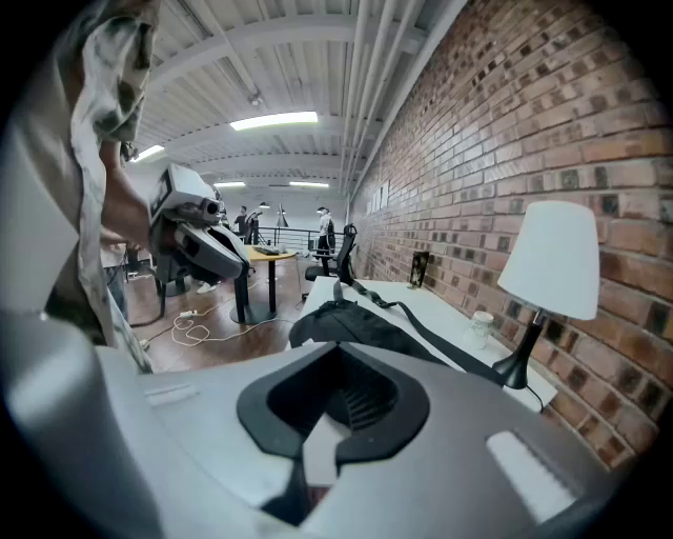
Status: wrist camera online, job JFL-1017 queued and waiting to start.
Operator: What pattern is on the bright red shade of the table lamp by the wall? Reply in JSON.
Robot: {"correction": "The lamp's shade is not bright red; it is plain white."}
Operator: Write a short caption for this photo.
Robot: Gripper's view of a brick-walled workspace
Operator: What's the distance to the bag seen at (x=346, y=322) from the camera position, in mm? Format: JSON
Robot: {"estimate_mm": 364}
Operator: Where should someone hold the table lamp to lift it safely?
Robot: By its dark base or stem, not the shade
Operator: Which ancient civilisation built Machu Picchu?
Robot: The Inca
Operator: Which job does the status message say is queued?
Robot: JFL-1017
